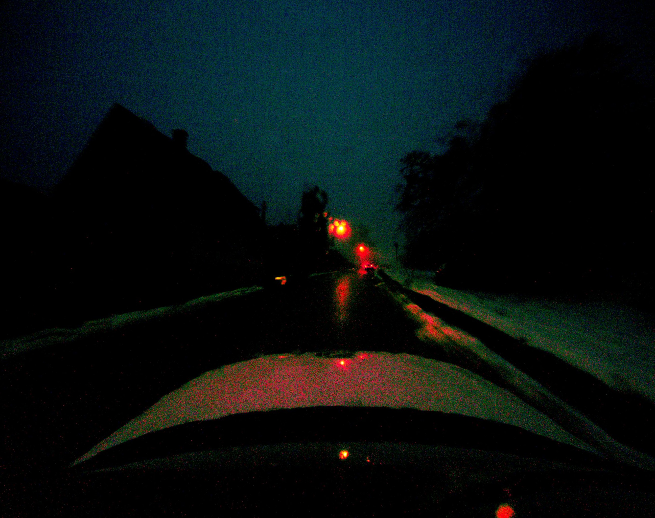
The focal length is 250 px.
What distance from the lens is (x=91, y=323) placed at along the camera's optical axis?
5653 mm

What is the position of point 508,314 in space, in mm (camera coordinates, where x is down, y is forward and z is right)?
(1242, 5459, 3926)

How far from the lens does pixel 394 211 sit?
13.0 metres

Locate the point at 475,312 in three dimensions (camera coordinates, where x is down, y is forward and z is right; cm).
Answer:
(129, 586, 344)

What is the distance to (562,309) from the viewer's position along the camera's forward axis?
6143 mm

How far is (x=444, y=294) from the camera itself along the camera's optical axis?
8.51 meters

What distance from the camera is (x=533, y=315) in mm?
5182

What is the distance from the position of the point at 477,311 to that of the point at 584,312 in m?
2.58

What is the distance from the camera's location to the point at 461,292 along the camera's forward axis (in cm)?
897

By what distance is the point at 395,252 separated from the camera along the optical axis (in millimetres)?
17012

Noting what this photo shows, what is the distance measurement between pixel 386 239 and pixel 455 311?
36.4 ft

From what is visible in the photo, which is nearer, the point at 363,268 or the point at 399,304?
the point at 399,304

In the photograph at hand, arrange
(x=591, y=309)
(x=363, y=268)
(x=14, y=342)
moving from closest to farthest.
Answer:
(x=14, y=342) < (x=591, y=309) < (x=363, y=268)

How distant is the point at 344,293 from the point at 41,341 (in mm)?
8912

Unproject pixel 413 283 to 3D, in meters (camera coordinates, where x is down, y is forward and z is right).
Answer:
(1.33, 12.72, 4.23)

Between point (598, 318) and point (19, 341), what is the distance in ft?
37.4

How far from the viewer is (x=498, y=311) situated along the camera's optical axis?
5.51m

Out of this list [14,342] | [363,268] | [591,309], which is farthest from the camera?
[363,268]

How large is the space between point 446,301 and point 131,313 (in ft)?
29.8

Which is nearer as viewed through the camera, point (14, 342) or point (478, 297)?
point (14, 342)

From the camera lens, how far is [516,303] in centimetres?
674

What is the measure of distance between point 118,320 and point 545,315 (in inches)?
391
